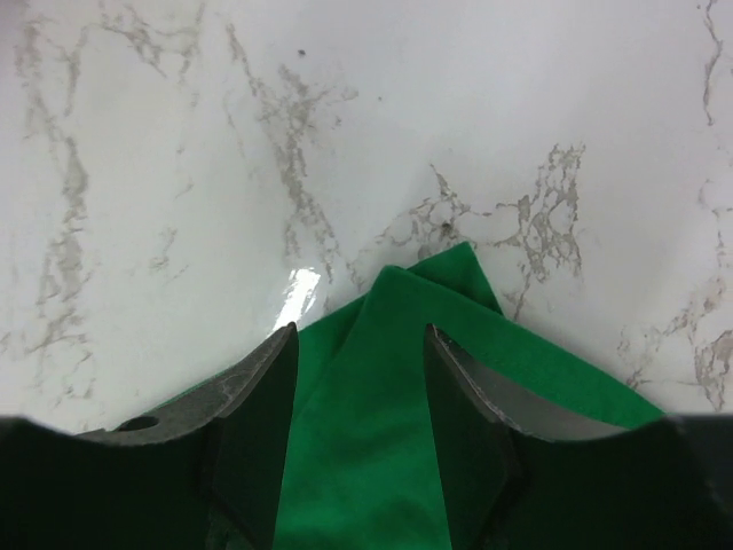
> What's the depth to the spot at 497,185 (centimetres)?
17.0
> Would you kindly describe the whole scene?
A piece of plain green cloth lies on a white, marble-patterned surface, with part of it folded over. Two dark gripper fingers reach in from the bottom of the view, on either side of part of the cloth. A bright reflection shows on the glossy surface near the left finger.
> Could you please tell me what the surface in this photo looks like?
White with grey marble-like veining
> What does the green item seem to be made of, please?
Fabric
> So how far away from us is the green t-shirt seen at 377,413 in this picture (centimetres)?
16.8
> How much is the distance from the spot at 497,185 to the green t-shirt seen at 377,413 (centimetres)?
9.7
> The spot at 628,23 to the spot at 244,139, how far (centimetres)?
15.1
